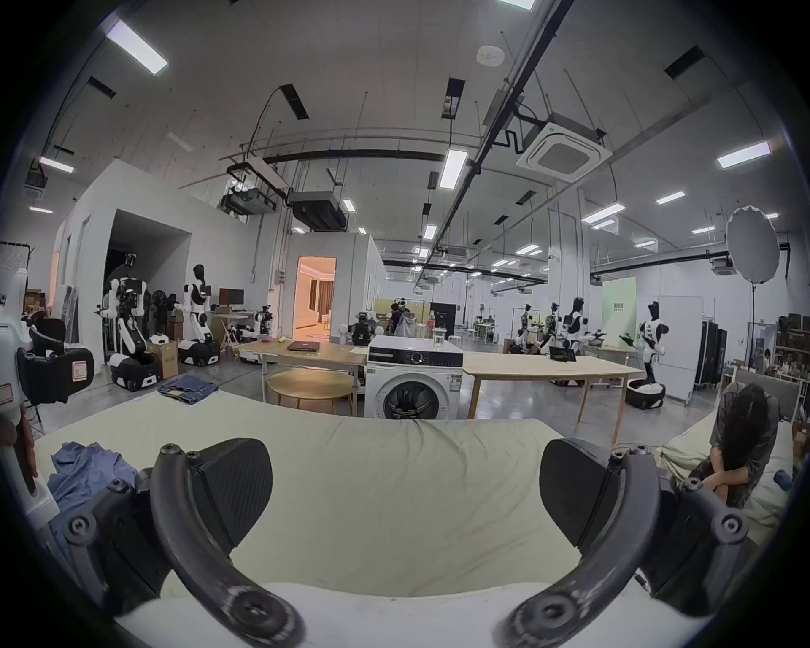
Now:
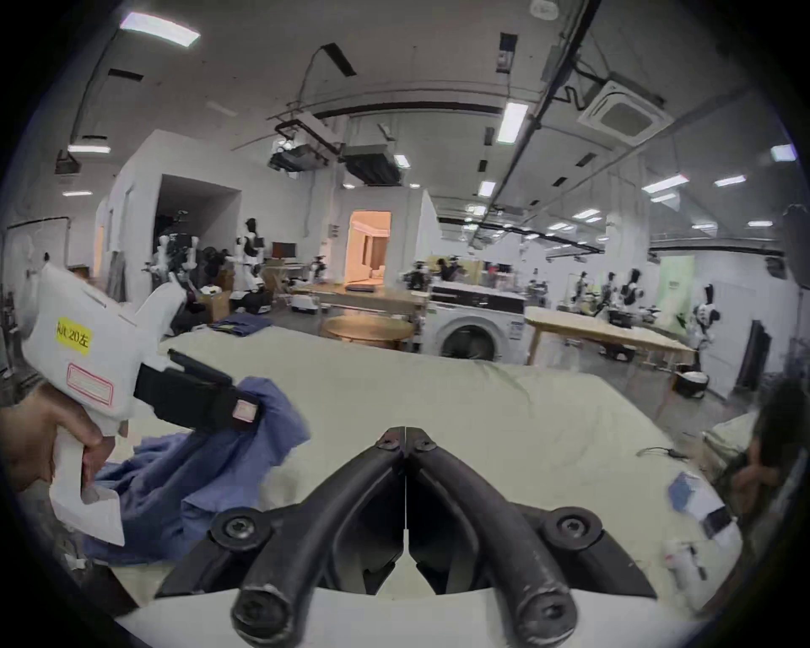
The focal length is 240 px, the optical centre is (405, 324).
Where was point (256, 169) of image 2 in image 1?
[206, 211]
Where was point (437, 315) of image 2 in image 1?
[377, 374]
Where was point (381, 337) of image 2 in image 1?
[324, 395]
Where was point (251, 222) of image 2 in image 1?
[198, 268]
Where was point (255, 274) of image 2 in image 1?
[202, 323]
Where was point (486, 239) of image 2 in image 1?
[432, 279]
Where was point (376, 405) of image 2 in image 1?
[315, 479]
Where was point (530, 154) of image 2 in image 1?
[470, 197]
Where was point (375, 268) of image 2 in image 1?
[322, 312]
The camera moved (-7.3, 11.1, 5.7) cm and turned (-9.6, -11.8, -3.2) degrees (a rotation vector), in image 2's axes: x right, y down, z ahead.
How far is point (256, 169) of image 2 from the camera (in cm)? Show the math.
Same point in image 1: (206, 211)
Lens distortion: too large to triangulate
Estimated depth ~ 384.0 cm
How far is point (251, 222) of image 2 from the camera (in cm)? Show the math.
Same point in image 1: (198, 268)
Lens distortion: too large to triangulate
Estimated depth ~ 305.2 cm
